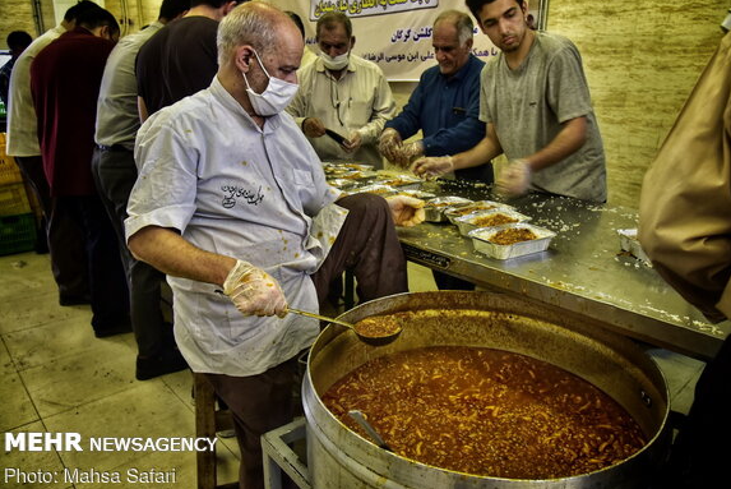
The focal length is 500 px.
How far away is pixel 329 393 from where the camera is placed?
4.45 feet

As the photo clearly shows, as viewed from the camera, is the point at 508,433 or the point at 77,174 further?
the point at 77,174

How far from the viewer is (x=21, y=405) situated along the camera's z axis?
8.93 ft

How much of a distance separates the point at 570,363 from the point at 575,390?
0.08 metres

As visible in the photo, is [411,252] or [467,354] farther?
[411,252]

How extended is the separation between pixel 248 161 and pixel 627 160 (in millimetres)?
3423

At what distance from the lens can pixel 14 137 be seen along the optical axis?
3.94 metres

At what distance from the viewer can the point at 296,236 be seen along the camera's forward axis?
1.70 metres

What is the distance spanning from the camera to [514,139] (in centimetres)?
269

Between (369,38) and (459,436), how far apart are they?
4990 mm

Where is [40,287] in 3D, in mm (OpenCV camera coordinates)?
(-2737, 364, 4231)

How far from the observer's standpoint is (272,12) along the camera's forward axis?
153 cm

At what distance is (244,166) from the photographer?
5.19 feet

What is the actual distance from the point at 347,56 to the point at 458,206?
2.06 meters

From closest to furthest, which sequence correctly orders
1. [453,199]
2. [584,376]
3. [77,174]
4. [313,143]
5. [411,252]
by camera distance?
[584,376]
[411,252]
[453,199]
[77,174]
[313,143]

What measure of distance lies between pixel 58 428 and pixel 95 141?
5.51 ft

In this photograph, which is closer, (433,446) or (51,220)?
(433,446)

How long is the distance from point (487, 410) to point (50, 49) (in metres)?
3.51

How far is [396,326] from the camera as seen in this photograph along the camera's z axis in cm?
145

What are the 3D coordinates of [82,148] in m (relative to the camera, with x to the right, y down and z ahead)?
(-1.90, -0.64, 3.36)

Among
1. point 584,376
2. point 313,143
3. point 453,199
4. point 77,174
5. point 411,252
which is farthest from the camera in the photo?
point 313,143

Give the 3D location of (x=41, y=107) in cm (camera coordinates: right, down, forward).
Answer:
(-223, -94, 345)

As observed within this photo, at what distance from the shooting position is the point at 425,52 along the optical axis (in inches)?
193
